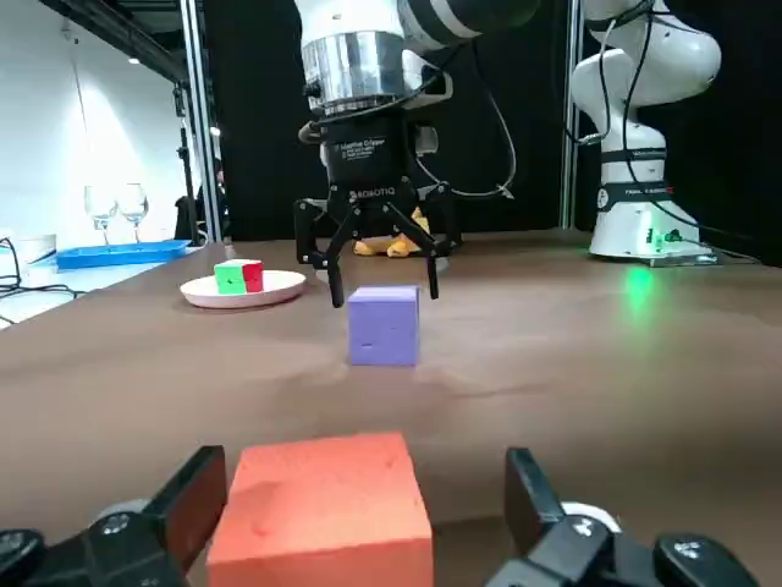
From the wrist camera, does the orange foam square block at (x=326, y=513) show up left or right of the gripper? The orange foam square block at (x=326, y=513)? left.
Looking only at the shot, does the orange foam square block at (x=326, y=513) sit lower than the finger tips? Yes.
